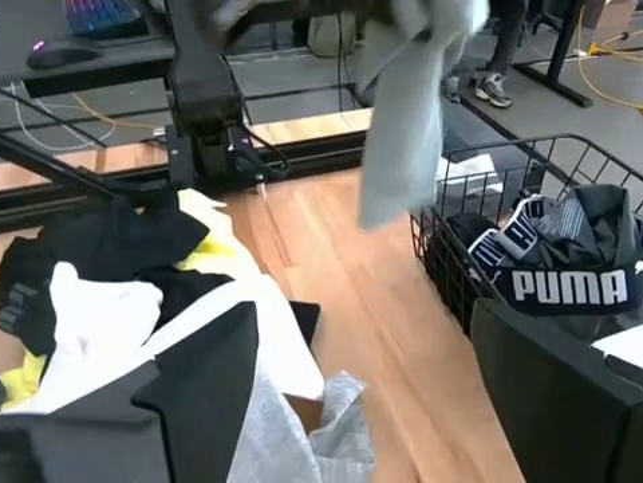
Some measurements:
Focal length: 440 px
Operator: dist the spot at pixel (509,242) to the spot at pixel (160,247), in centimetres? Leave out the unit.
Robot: 32
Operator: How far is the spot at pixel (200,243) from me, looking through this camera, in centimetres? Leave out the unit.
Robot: 43
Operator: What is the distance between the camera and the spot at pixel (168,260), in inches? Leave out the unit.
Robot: 15
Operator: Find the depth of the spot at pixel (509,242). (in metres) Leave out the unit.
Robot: 0.38
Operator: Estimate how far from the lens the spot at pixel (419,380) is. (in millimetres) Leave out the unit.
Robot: 388
